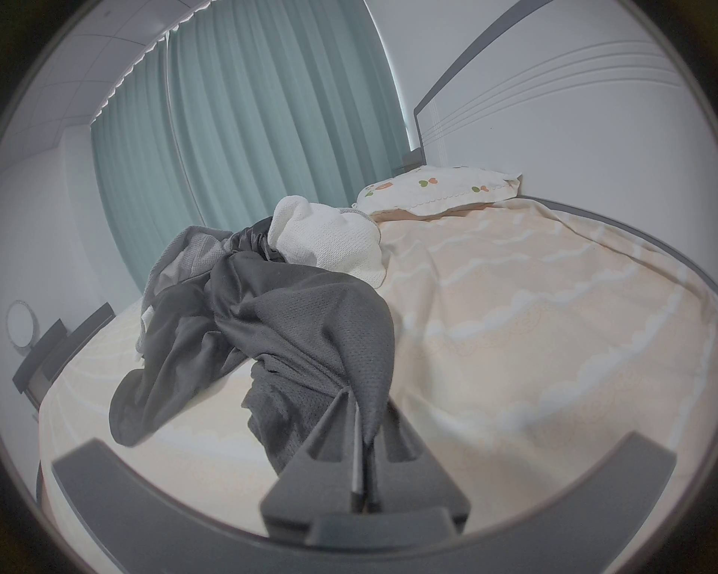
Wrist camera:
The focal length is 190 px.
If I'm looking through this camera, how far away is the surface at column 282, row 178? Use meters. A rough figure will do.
1.23 m or so.
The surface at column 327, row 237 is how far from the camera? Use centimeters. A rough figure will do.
Estimated at 22 cm.
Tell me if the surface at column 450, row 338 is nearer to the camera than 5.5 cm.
No
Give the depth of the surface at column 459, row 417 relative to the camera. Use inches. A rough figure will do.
It's roughly 3 in from the lens.
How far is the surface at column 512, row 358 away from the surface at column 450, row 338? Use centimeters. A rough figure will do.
They're about 4 cm apart.
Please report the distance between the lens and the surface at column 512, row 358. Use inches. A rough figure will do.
I'd estimate 4 in.
